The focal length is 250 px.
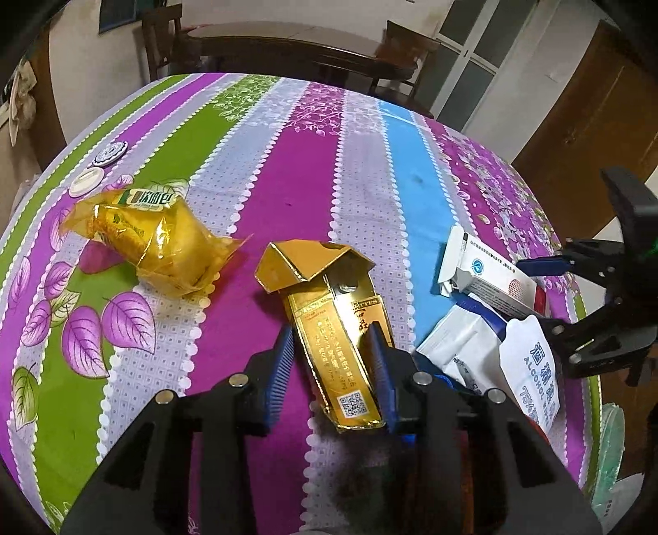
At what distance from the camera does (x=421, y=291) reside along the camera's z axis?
16.4 centimetres

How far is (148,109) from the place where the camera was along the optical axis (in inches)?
8.54

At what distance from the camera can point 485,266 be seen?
0.165m

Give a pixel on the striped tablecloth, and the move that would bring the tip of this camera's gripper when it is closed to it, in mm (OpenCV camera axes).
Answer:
(230, 136), offset (-98, -168, 77)

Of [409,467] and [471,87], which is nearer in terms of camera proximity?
[409,467]

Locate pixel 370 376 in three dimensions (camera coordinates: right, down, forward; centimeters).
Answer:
(1.7, 4.6, 10.4)

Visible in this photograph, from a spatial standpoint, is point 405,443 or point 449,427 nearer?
point 449,427

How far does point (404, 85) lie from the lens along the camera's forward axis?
1523 mm

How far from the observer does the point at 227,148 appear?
19.6cm

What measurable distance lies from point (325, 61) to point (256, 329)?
0.883 m

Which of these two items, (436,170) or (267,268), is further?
(436,170)

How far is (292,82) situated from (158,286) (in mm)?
393

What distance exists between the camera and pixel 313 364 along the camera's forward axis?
10.5 cm

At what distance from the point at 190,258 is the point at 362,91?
1.926 meters

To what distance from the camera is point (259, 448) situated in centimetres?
9.4

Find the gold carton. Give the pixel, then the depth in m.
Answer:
[341, 329], 0.109 m

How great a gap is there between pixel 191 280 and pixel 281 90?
1.081 feet

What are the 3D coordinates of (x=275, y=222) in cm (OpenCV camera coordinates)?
(-3.7, -3.3, 16.4)

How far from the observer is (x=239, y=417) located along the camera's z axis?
62 mm
